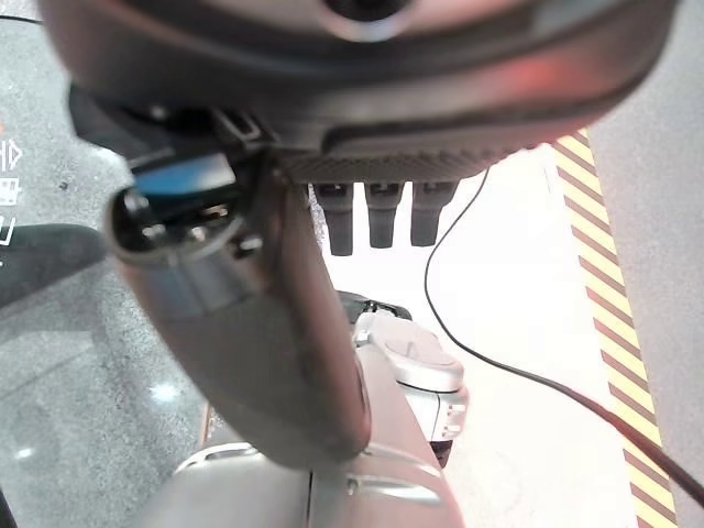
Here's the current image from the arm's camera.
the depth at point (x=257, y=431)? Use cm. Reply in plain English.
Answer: Roughly 8.0 cm.
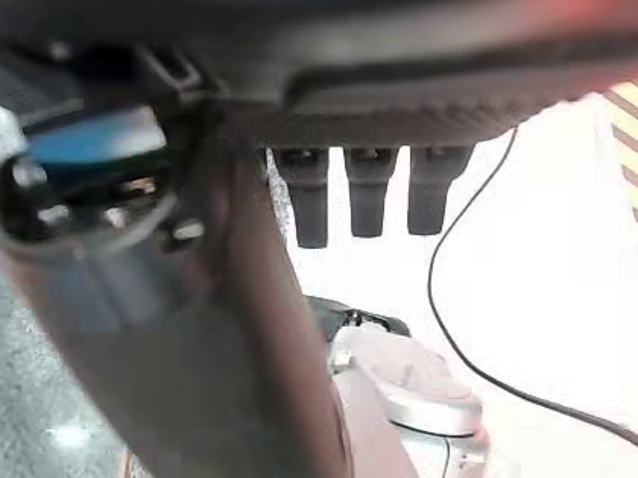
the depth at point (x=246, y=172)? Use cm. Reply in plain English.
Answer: Roughly 6.1 cm.
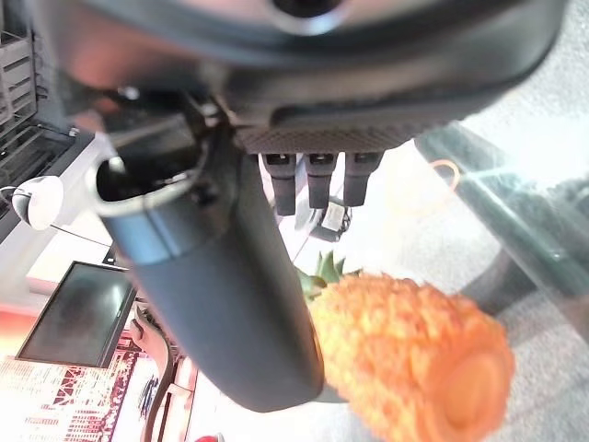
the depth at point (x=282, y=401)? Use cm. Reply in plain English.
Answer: Roughly 7.6 cm.
